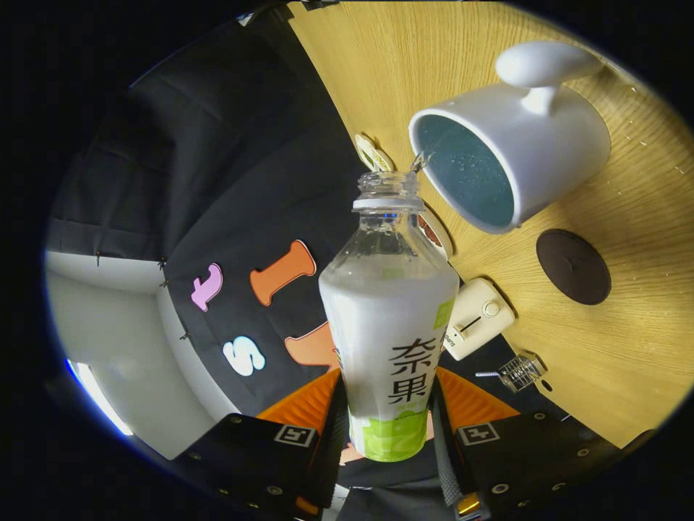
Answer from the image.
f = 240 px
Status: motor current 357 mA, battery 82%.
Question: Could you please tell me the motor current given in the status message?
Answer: The motor current is 357 mA.

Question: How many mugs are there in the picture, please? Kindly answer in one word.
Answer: One

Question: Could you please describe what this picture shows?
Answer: A gripper with orange and black fingers holds an open bottle near a white mug above a wooden table, with a dark cloth and colourful letter shapes in the background.

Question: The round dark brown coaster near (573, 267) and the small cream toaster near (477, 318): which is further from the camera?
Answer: The small cream toaster is the more distant one.

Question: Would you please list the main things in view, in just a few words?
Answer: Bottle, mug, coaster, toaster, letter shapes, table, gripper

